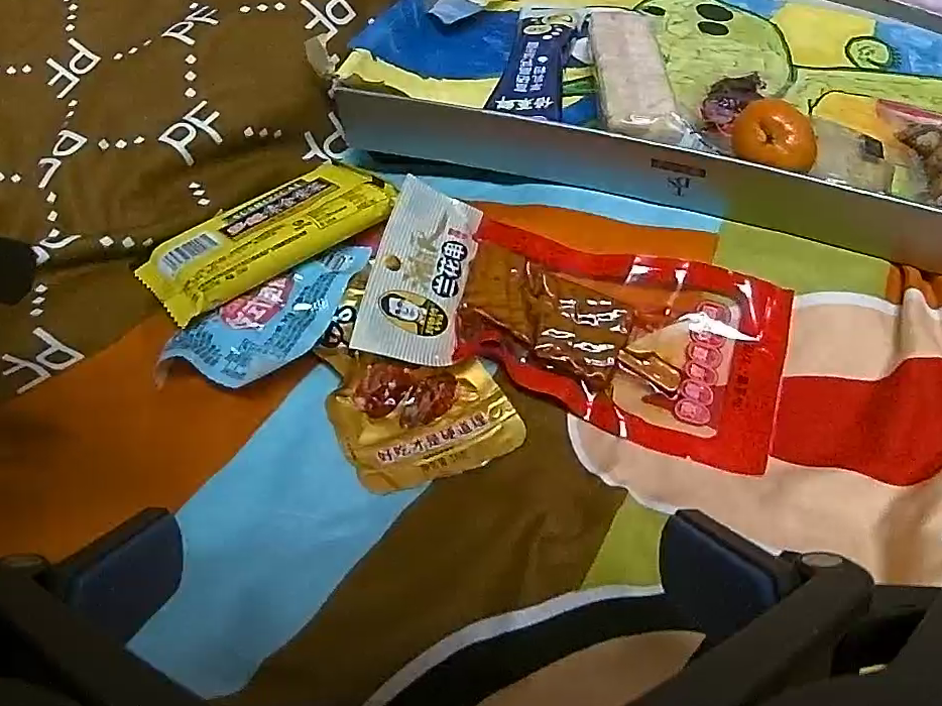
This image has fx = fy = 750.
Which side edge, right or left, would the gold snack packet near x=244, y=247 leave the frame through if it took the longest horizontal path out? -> right
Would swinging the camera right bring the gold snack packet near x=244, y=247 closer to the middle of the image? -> no
